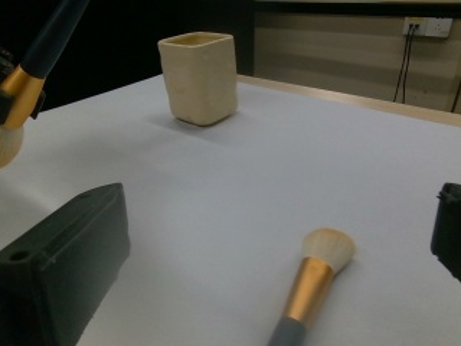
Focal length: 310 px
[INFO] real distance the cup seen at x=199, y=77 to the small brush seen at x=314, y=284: 29.4 cm
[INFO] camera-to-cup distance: 39.4 cm
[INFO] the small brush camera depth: 19.5 cm
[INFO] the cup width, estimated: 9.8 cm
